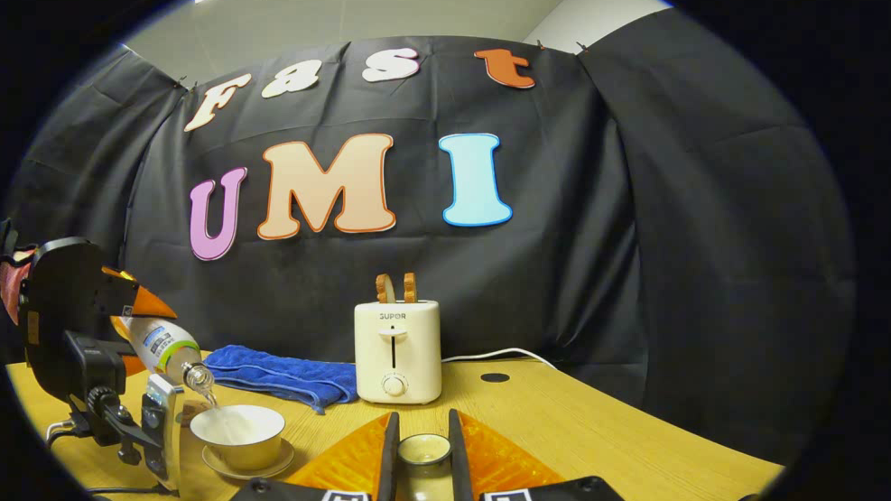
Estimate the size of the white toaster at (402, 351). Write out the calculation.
True size ≈ 13.2 cm
Edge pixels: (355, 353), (439, 351)
Size in pixels = √((439 − 355)² + (353 − 351)²) = 84 px
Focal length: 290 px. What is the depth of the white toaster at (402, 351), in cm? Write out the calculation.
Depth = focal length × true size / size in pixels = 290 × 13.2 / 84 = 45.6 cm
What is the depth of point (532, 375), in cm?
55.2
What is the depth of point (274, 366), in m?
0.48
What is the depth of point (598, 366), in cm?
65.3
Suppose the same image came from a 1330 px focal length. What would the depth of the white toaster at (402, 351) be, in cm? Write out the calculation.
Depth = focal length × true size / size in pixels = 1330 × 13.2 / 84 = 209.0 cm
